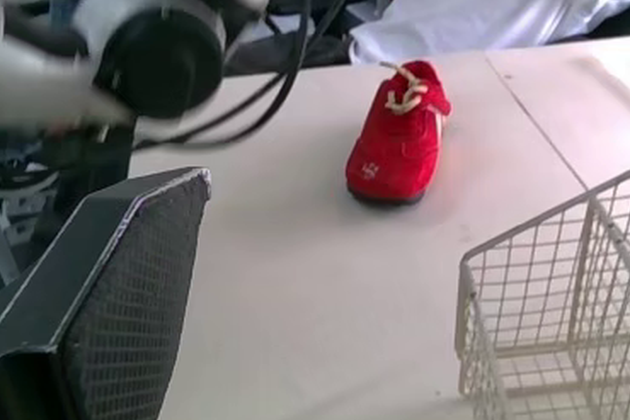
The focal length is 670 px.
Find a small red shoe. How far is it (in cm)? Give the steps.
Position in the image: (397, 148)
Edge pixels: (367, 120), (437, 150)
Size in pixels = √((437 - 367)² + (150 - 120)²) = 76 px
Actual size ≈ 6.7 cm
Distance from the camera = focal length · actual size / size in pixels = 670 · 6.7 / 76 = 59.1 cm
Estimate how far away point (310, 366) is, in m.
0.42
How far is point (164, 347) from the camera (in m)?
0.08
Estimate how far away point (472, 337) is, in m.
0.38
